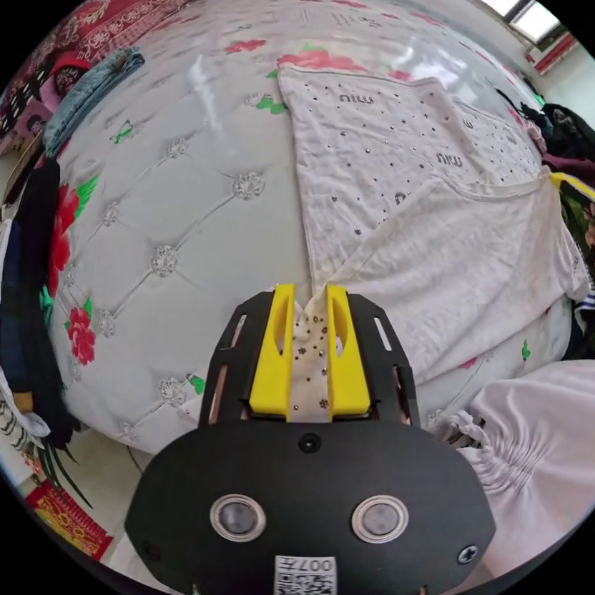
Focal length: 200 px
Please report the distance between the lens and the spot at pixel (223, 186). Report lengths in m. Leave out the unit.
0.192
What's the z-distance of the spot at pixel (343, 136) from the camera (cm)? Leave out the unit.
19.3
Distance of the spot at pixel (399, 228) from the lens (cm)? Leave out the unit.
19.1
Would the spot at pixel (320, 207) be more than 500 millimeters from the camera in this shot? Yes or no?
No
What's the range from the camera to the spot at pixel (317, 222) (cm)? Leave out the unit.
19.1
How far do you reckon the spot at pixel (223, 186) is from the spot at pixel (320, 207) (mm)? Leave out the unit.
109
